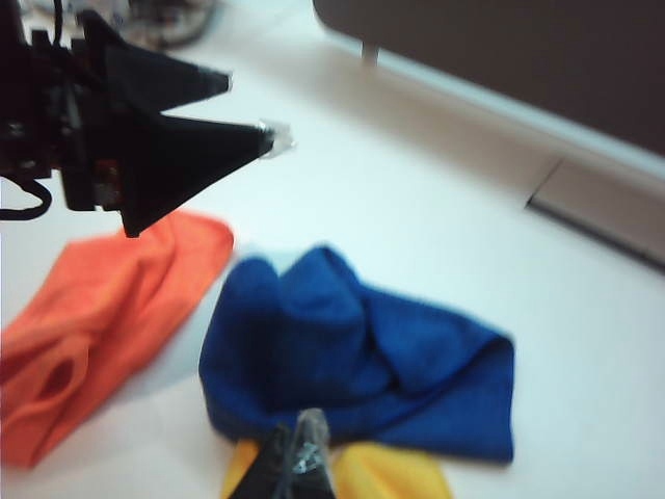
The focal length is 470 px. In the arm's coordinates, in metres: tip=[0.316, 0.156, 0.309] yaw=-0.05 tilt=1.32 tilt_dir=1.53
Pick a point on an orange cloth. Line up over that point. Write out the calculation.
Orange cloth: at (116, 293)
Where the gripper would land: below the picture
Gap right in the picture ≈ -0.198 m
Gap up in the picture ≈ 0.215 m
Picture right, in the arm's axes = (cos(yaw), sin(yaw)) = (cos(-0.05), sin(-0.05)) = (0.999, -0.050)
Picture up, in the arm's axes = (-sin(yaw), cos(yaw)) = (0.050, 0.999)
Move = gap right × picture right + gap up × picture up = -0.198 × (0.999, -0.050) + 0.215 × (0.050, 0.999) = (-0.187, 0.225) m
Target = tip + move = (0.316, 0.156) + (-0.187, 0.225) = (0.129, 0.381) m
Distance to move = √((-0.187)² + 0.225²) = 0.293 m
Lined up before the move (within 0.02 m)? 0.293 ≥ 0.02, so no
